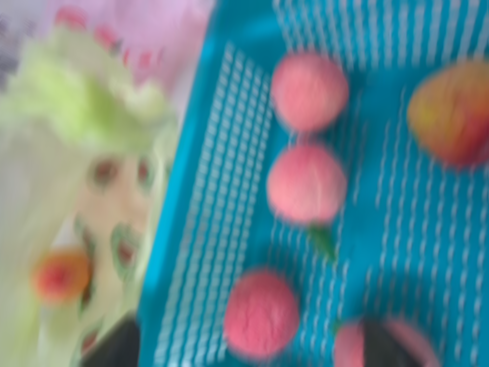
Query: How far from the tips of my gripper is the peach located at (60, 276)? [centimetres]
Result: 36.4
